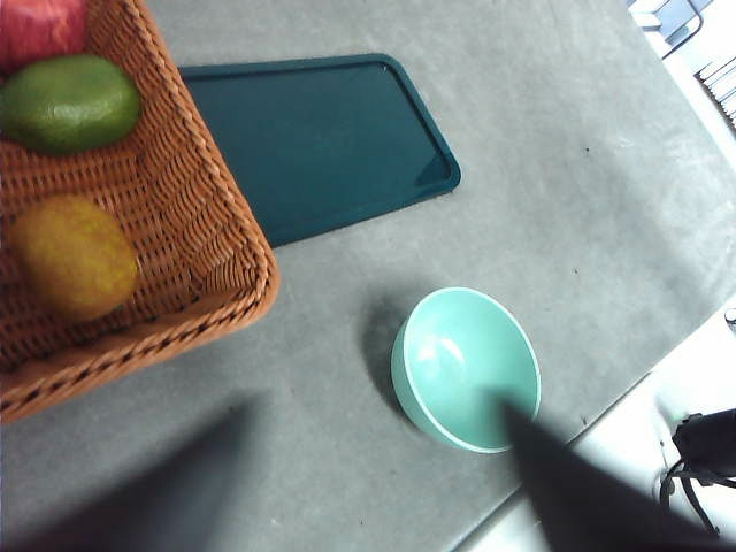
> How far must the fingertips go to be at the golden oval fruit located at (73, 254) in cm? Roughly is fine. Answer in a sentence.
The distance from the fingertips to the golden oval fruit located at (73, 254) is 23 centimetres.
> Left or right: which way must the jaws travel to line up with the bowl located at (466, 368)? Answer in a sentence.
With the gripper as reference, the bowl located at (466, 368) sits to the right.
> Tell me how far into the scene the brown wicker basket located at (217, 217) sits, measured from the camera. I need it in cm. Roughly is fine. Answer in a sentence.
The camera sees the brown wicker basket located at (217, 217) at a depth of 33 centimetres.
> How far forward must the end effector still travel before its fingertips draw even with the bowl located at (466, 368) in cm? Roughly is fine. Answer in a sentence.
The forward offset of the bowl located at (466, 368) from the gripper's fingertips along the gripper's pointing direction is 27 centimetres.
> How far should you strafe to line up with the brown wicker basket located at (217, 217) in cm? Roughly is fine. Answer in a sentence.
Relative to the jaws, the side-to-side position of the brown wicker basket located at (217, 217) is 10 centimetres left.
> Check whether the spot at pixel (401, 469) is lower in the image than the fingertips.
Yes.
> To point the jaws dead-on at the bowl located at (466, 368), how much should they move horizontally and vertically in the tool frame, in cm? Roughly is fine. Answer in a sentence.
To line the gripper up with the bowl located at (466, 368) in its own frame, it should move 7 centimetres right and 15 centimetres down.
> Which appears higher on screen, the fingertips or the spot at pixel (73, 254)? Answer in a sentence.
In the photo, the spot at pixel (73, 254) appears higher than the fingertips.
